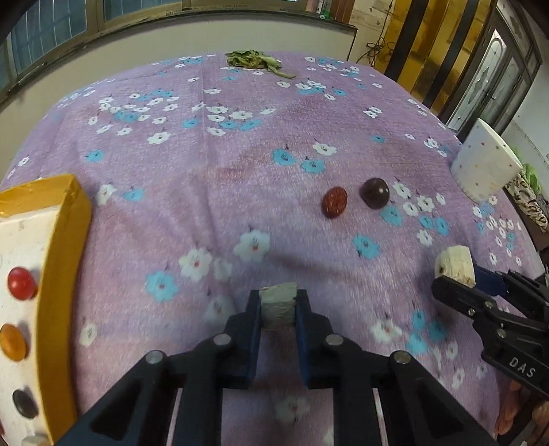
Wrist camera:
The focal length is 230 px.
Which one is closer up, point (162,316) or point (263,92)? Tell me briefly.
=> Looks like point (162,316).
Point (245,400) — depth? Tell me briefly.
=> Roughly 9.8 cm from the viewpoint.
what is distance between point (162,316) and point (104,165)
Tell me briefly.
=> ~17.5 cm
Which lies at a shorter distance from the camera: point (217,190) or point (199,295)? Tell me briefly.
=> Point (199,295) is closer to the camera.
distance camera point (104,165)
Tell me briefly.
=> It's roughly 18.2 cm from the lens.
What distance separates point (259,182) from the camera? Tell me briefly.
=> Roughly 18.6 cm.
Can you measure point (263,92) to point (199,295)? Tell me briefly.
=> Best guess: 29.3 cm.
